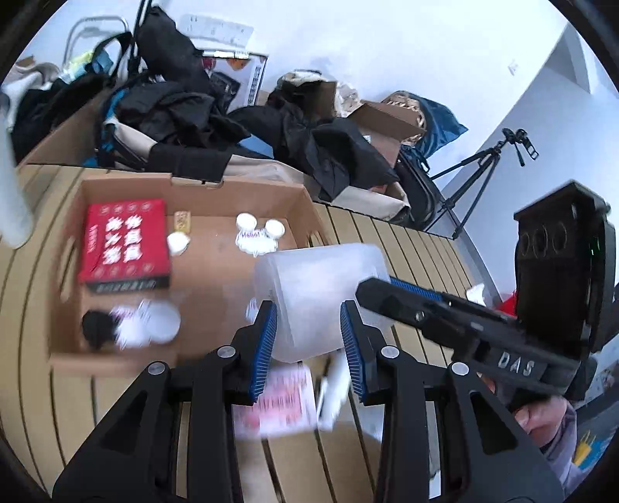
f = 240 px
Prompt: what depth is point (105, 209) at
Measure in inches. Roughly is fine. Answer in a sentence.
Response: It's roughly 8 inches from the lens.

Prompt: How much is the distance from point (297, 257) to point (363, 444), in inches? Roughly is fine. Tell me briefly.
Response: Close to 10 inches.

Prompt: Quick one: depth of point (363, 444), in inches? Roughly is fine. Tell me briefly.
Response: About 8 inches from the camera.

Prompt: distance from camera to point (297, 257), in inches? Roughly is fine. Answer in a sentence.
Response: It's about 6 inches away.

